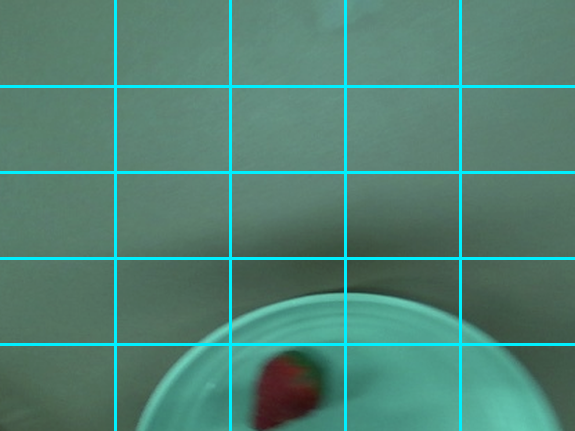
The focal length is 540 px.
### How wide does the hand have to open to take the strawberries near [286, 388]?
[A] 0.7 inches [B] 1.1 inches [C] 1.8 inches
B

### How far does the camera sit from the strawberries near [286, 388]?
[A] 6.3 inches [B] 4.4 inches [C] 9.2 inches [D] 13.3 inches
C

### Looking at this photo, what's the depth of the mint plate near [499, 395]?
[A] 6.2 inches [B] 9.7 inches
B

